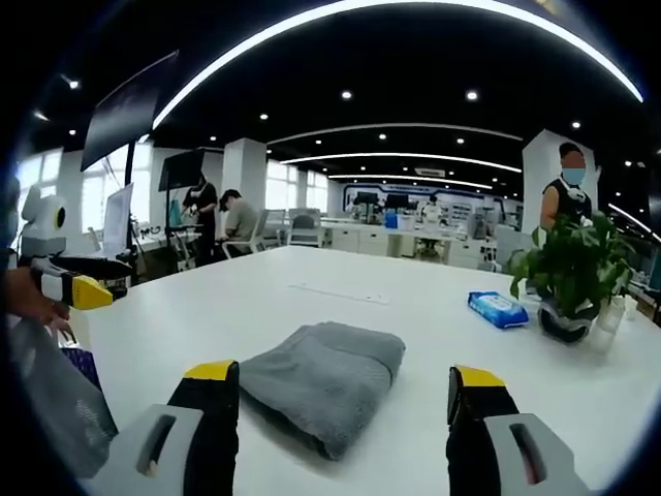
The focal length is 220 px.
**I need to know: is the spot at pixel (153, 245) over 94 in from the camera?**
No.

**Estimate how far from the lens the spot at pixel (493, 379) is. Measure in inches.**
Roughly 2.8 in from the viewpoint.

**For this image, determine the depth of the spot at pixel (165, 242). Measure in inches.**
62.6 in, roughly.

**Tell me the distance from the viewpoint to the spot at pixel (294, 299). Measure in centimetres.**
The camera is 54.5 cm from the spot at pixel (294, 299).

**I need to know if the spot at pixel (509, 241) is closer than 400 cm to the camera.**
Yes.

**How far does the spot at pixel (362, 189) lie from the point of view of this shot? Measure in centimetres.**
Looks like 591.0 cm.

